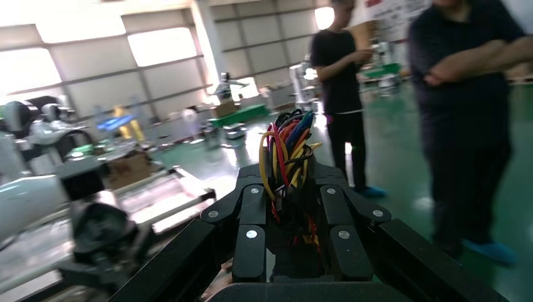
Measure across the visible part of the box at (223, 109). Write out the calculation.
True size ≈ 52.9 cm
Edge pixels: (212, 114), (234, 105)
Size in the image = √((234 - 212)² + (114 - 105)²) = 24 px
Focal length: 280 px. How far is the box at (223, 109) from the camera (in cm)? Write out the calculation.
Depth = focal length × true size / size in the image = 280 × 52.9 / 24 = 617.2 cm
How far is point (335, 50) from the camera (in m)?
2.126
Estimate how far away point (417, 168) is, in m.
2.784
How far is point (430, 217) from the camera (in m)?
2.027
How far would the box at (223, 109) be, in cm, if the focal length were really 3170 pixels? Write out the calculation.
Depth = focal length × true size / size in the image = 3170 × 52.9 / 24 = 6987.2 cm
